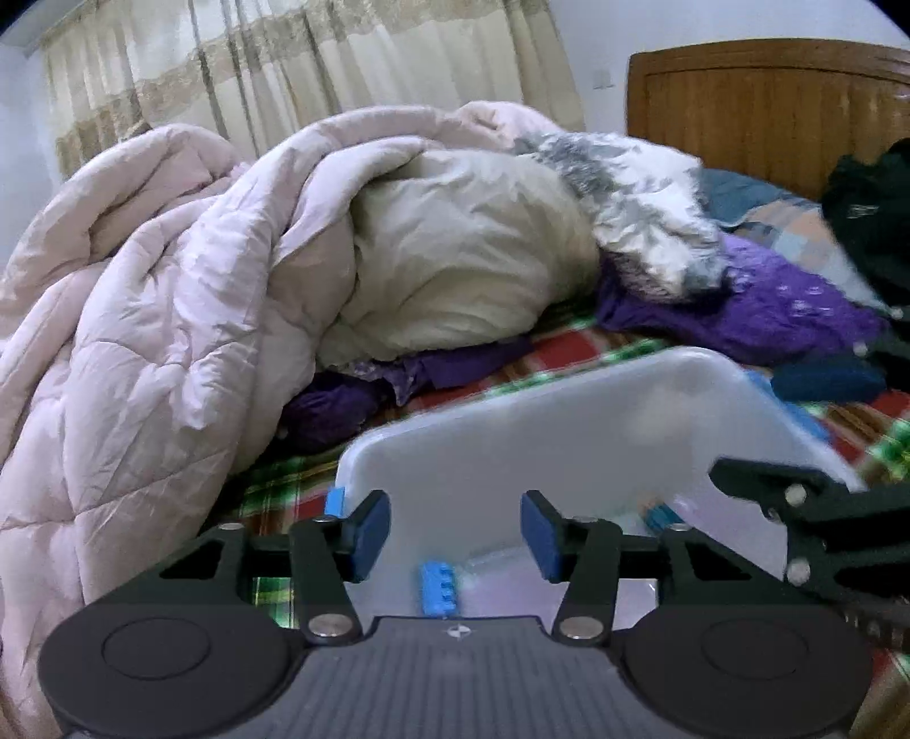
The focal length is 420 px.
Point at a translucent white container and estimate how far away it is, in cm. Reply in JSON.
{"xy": [569, 432], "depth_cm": 28.3}
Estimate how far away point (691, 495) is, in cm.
30.6
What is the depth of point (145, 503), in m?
0.301
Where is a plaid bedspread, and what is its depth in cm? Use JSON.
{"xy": [285, 484], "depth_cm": 46.6}
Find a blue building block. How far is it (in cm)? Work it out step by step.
Position in the image: (439, 586)
Edge pixels: (419, 592), (457, 587)
Apparent size = sqrt((457 - 419)^2 + (592 - 587)^2) = 38 px
Real size ≈ 2.8 cm
Depth = focal length * real size / apparent size = 420 * 2.8 / 38 = 30.9 cm
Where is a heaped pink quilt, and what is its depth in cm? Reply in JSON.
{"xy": [171, 296], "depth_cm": 36.3}
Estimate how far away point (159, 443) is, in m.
0.313
